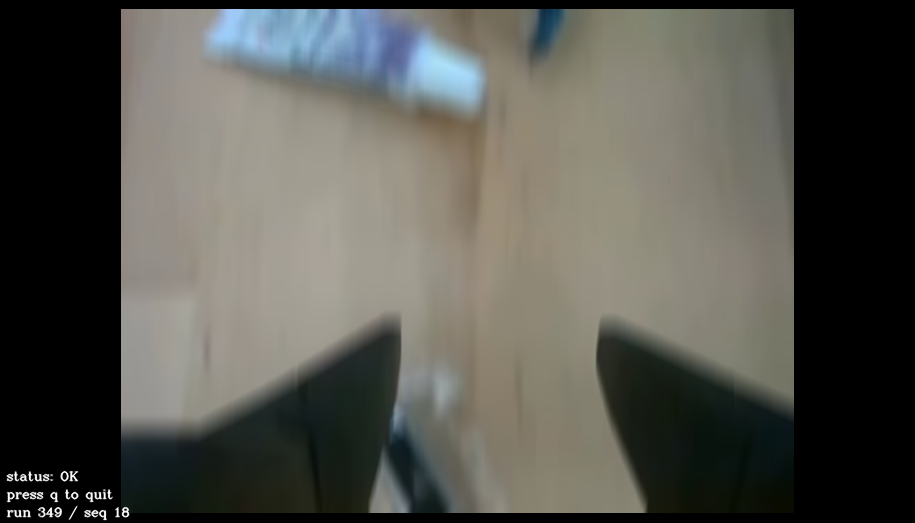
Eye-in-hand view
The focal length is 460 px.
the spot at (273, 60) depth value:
157 millimetres
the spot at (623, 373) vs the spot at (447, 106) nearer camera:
the spot at (623, 373)
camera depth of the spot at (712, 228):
155 millimetres
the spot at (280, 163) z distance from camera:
158 millimetres
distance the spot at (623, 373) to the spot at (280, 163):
129 millimetres
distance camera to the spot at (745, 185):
158 millimetres
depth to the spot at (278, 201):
155 millimetres
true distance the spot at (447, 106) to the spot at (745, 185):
109 millimetres
